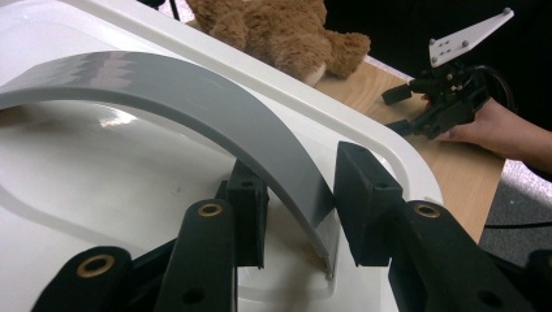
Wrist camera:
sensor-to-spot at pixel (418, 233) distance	6.3 cm
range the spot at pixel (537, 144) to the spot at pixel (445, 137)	10.8 cm
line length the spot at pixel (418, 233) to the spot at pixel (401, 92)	42.1 cm
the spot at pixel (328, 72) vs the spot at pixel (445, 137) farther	The spot at pixel (328, 72)
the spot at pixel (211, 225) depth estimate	6.5 cm
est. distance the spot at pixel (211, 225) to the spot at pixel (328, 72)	47.5 cm
